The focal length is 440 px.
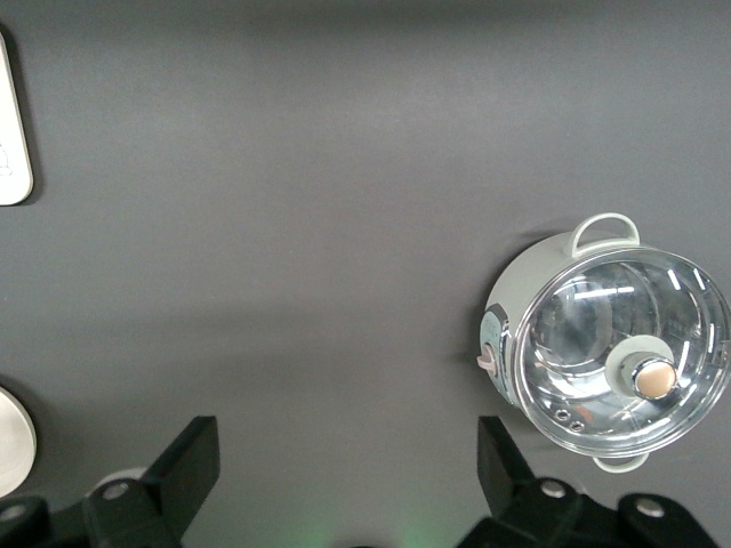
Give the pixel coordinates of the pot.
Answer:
[610, 347]

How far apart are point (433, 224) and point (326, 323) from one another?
0.196 meters

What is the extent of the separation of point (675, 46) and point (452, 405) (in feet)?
1.764

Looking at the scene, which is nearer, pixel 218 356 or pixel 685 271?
pixel 685 271

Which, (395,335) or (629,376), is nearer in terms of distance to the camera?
(629,376)

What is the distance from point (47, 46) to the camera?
52.5 cm

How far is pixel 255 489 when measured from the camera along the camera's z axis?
2.163 feet

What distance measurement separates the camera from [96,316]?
0.599m

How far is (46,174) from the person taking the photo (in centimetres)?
55.7

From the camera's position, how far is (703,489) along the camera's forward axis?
0.667 meters

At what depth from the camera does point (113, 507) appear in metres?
0.101

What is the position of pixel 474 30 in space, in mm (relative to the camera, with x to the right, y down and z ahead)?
(127, -294, 525)

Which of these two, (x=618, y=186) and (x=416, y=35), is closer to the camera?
(x=416, y=35)

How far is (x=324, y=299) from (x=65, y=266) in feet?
1.141

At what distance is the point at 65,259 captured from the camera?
0.581 m

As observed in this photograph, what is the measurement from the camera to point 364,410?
63.2 centimetres

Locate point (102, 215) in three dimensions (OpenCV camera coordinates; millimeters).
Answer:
(-345, -79, 569)

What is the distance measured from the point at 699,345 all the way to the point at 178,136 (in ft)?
2.200
